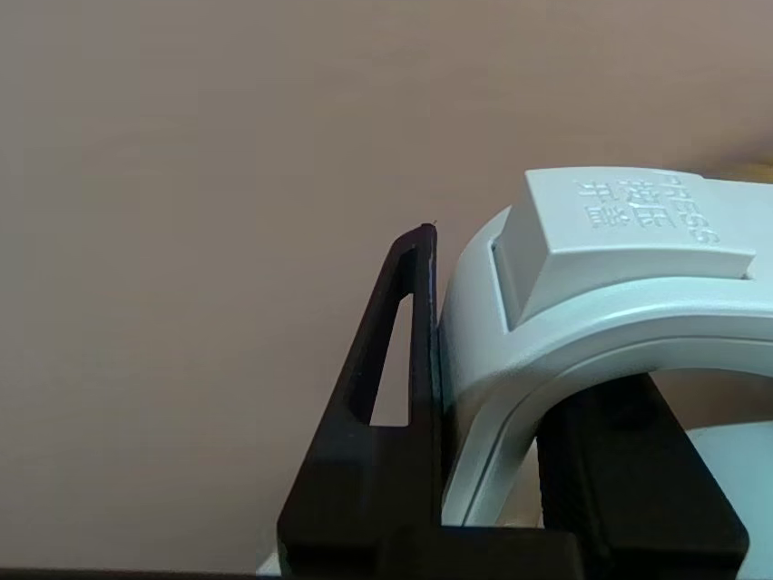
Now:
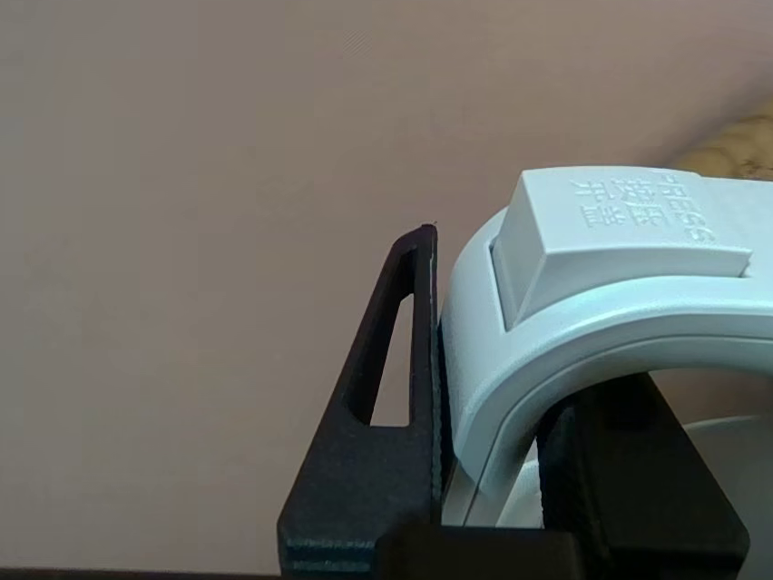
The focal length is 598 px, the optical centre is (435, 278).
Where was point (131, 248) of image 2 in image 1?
[127, 117]
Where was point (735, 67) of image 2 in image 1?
[765, 109]
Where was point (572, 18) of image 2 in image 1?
[647, 12]
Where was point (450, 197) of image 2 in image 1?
[473, 159]
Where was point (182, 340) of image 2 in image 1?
[149, 236]
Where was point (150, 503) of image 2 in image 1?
[53, 408]
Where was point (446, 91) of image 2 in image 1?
[509, 47]
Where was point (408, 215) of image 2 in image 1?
[427, 166]
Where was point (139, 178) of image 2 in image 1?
[162, 40]
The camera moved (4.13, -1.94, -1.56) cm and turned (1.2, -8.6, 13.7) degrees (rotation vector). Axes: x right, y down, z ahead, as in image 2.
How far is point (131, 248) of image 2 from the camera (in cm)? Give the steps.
Same point in image 1: (127, 117)
Lens distortion: small
With the camera's turn undone = (127, 117) rotated by (-1.2, 8.6, -13.7) degrees = (208, 202)
Shift in x = 208 − 131 = 77 px
Pixels from centre = 208 − 435 = -227 px
Depth = (focal length × move right − pixels from centre × move ahead) ÷ shift = (598 × 4.13 − (-227) × (-1.56)) ÷ 77 = (2469.74 − 354.12) ÷ 77 = 2115.62 ÷ 77 = 27.5 cm
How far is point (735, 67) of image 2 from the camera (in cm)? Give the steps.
Same point in image 1: (765, 109)
Lens distortion: small
With the camera's turn undone = (765, 109) rotated by (-1.2, 8.6, -13.7) degrees = (835, 16)
Shift in x = 835 − 735 = 100 px
Pixels from centre = 835 − 435 = 400 px
Depth = (focal length × move right − pixels from centre × move ahead) ÷ shift = (598 × 4.13 − 400 × (-1.56)) ÷ 100 = (2469.74 − (-624)) ÷ 100 = 3093.74 ÷ 100 = 30.9 cm
